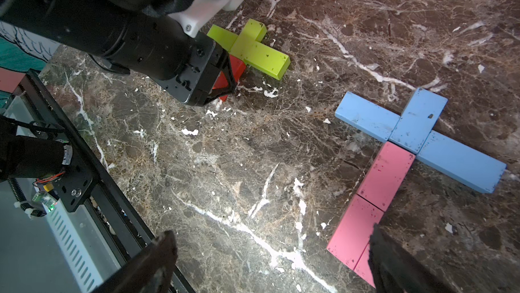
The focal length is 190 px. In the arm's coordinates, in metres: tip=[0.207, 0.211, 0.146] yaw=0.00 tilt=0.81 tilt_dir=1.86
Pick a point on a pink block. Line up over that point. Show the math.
Pink block: pixel (383, 180)
Where the gripper would land: (306, 214)
Offset right in the picture ≈ 0.080 m
Offset up in the picture ≈ 0.033 m
Picture right, in the arm's axes = (cos(yaw), sin(yaw)) = (cos(0.00), sin(0.00)) = (1.000, 0.000)
Picture up, in the arm's axes = (-sin(yaw), cos(yaw)) = (0.000, 1.000)
Move = offset right × picture right + offset up × picture up = 0.080 × (1.000, 0.000) + 0.033 × (0.000, 1.000) = (0.080, 0.033) m
Target = tip + move = (0.207, 0.211) + (0.080, 0.033) = (0.287, 0.244) m
Distance to move = √(0.080² + 0.033²) = 0.087 m
Lined up already (within 0.02 m)? 0.087 ≥ 0.02, so no
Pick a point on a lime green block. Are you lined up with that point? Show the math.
Lime green block: pixel (225, 37)
Where the gripper would land: (306, 214)
Offset right in the picture ≈ -0.111 m
Offset up in the picture ≈ 0.236 m
Picture right, in the arm's axes = (cos(yaw), sin(yaw)) = (cos(0.00), sin(0.00)) = (1.000, 0.000)
Picture up, in the arm's axes = (-sin(yaw), cos(yaw)) = (0.000, 1.000)
Move = offset right × picture right + offset up × picture up = -0.111 × (1.000, 0.000) + 0.236 × (0.000, 1.000) = (-0.111, 0.236) m
Target = tip + move = (0.207, 0.211) + (-0.111, 0.236) = (0.096, 0.447) m
Distance to move = √((-0.111)² + 0.236²) = 0.261 m
Lined up (within 0.02 m)? 0.261 ≥ 0.02, so no
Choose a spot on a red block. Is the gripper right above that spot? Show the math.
Red block: pixel (238, 66)
Where the gripper would land: (306, 214)
Offset right in the picture ≈ -0.087 m
Offset up in the picture ≈ 0.185 m
Picture right, in the arm's axes = (cos(yaw), sin(yaw)) = (cos(0.00), sin(0.00)) = (1.000, 0.000)
Picture up, in the arm's axes = (-sin(yaw), cos(yaw)) = (0.000, 1.000)
Move = offset right × picture right + offset up × picture up = -0.087 × (1.000, 0.000) + 0.185 × (0.000, 1.000) = (-0.087, 0.185) m
Target = tip + move = (0.207, 0.211) + (-0.087, 0.185) = (0.120, 0.396) m
Distance to move = √((-0.087)² + 0.185²) = 0.204 m
Lined up (within 0.02 m)? 0.204 ≥ 0.02, so no
